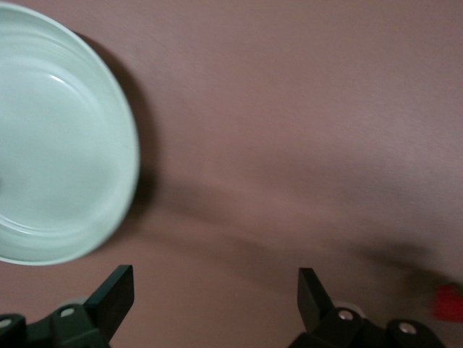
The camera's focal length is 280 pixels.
Is the plate seen at (x=58, y=145) rightward of where the gripper currently is? Write 1 for yes and 0 for no.
0
Is the plate seen at (x=58, y=145) beyond where the jaws end up after a 10 cm advance along their pointing direction? Write 1 for yes and 0 for no.
0
